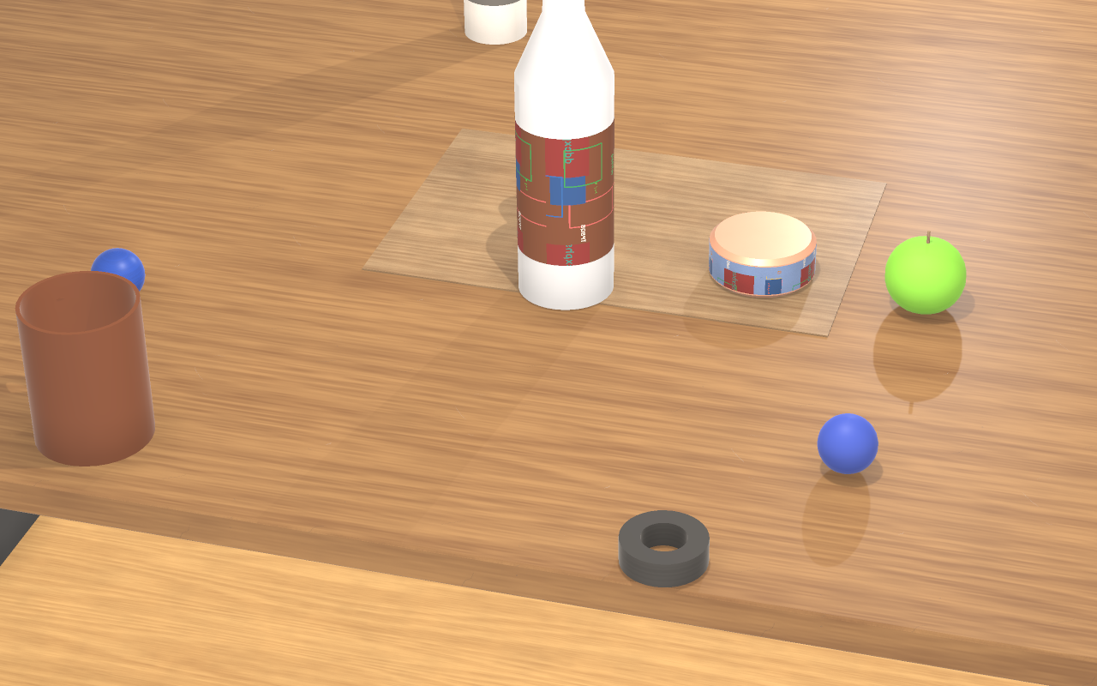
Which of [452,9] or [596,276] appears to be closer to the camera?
[596,276]

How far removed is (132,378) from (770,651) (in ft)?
4.082

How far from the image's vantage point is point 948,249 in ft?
6.262

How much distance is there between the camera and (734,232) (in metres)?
1.971

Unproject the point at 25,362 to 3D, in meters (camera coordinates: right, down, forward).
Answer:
(-0.369, 0.014, 1.749)

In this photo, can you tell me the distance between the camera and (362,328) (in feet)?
6.313

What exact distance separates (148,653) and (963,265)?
127.4 cm

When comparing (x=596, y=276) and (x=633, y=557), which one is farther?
(x=596, y=276)

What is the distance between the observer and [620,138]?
2.190m

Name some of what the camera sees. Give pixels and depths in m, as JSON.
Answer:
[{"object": "mug", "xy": [86, 369], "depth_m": 1.728}]

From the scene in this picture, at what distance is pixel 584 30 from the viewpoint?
1.841 meters

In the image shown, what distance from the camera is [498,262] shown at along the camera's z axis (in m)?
2.005

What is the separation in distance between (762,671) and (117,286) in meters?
1.223

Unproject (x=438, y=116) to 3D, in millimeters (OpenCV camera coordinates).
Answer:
(-99, -204, 2231)

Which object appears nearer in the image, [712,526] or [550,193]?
[712,526]

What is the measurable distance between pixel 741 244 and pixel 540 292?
0.538 ft

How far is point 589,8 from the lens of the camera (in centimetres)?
242.4

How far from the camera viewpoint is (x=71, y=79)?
90.71 inches
